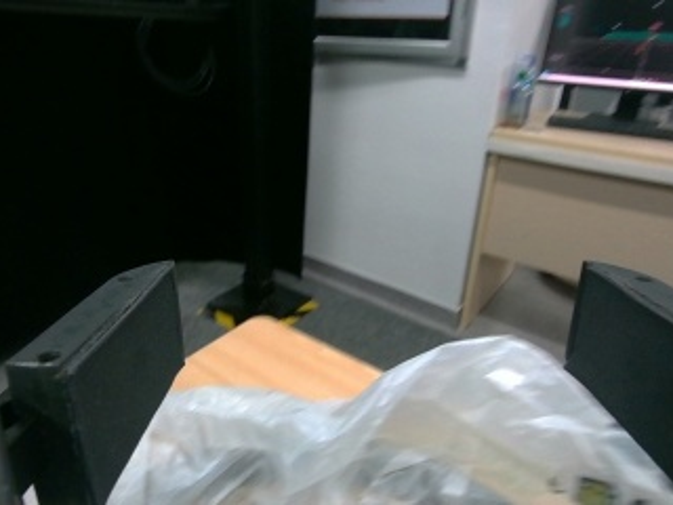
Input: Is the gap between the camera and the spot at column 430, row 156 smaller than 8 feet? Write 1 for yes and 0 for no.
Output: 1
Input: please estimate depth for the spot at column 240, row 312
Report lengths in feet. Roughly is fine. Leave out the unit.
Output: 6
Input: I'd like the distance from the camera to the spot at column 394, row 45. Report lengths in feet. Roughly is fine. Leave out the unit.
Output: 5
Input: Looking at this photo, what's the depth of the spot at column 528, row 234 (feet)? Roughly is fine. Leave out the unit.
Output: 5
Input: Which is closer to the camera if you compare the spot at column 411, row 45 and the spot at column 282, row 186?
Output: spot at column 411, row 45
